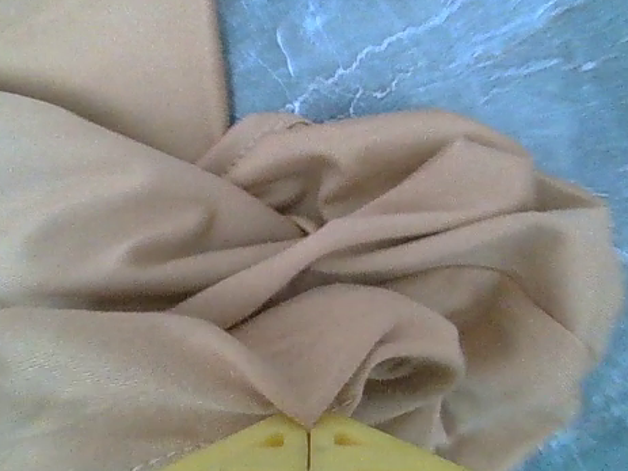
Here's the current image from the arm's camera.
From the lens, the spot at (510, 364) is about 120 millimetres away.
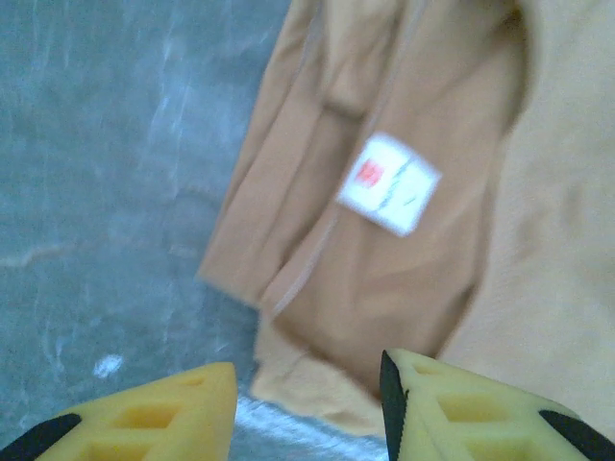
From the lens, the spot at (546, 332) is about 178 millimetres away.
